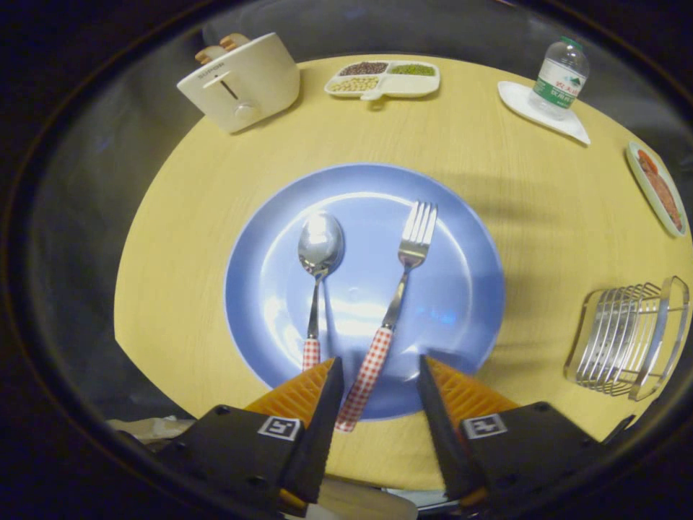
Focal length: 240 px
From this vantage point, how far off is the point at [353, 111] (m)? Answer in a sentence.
The camera sees the point at [353, 111] at a depth of 0.242 m.
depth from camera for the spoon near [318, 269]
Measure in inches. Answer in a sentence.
The spoon near [318, 269] lies at roughly 7.2 in from the camera.
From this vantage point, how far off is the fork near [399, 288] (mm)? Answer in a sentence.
Relative to the camera, the fork near [399, 288] sits at a depth of 167 mm.
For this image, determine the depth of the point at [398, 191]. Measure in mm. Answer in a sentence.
The depth of the point at [398, 191] is 182 mm.
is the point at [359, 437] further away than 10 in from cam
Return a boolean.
false
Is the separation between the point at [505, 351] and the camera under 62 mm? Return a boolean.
false
